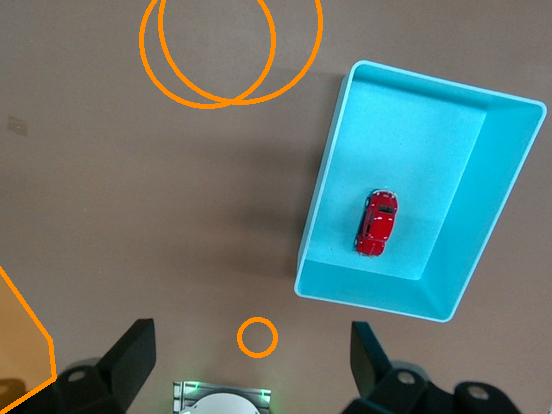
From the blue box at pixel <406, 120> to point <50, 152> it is 548 mm.
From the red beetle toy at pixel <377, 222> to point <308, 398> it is 410 mm.
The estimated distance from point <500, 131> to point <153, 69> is 495 mm.
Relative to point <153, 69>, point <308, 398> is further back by 197 mm.
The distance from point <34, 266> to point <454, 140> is 728 mm.
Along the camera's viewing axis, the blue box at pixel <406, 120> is 497 mm out.
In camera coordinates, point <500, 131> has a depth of 455 mm.
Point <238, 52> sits 468 mm from the camera.
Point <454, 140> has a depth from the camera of 505 mm.
